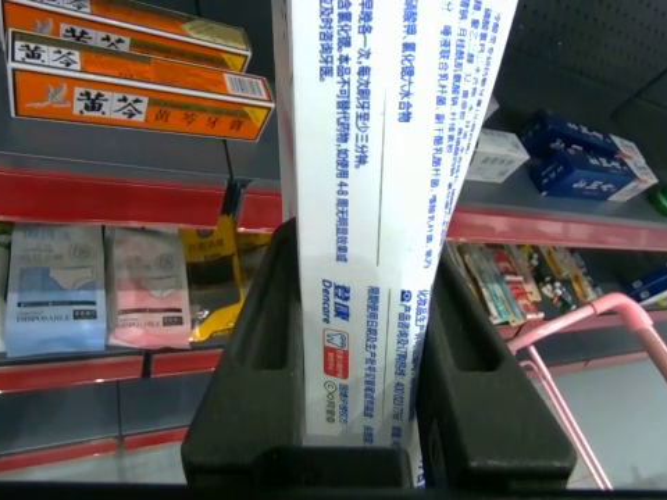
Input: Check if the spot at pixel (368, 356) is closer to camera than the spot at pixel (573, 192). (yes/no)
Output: Yes.
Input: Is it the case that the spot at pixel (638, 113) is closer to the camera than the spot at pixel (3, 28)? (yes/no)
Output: No.
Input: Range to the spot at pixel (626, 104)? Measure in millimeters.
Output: Around 973 millimeters.
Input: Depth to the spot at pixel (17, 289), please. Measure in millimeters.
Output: Around 592 millimeters.
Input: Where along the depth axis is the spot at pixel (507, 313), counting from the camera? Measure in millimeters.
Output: Around 1097 millimeters.
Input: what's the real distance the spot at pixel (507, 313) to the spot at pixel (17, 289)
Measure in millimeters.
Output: Around 981 millimeters.
